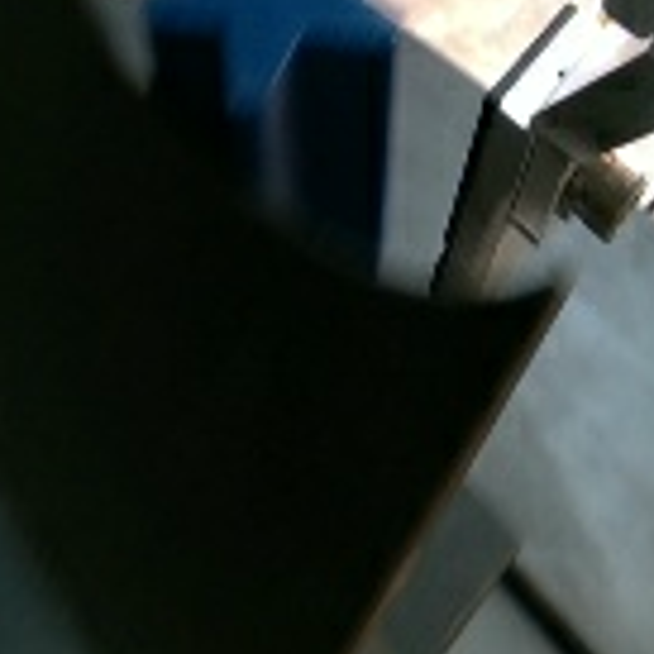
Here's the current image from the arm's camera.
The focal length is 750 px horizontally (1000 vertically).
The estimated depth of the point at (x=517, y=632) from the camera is 287 millimetres.
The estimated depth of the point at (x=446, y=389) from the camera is 99 millimetres.
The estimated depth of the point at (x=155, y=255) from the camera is 120 millimetres.
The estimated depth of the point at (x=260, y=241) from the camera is 112 millimetres.
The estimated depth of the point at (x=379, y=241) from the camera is 146 millimetres.
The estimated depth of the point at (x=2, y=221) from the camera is 135 millimetres.
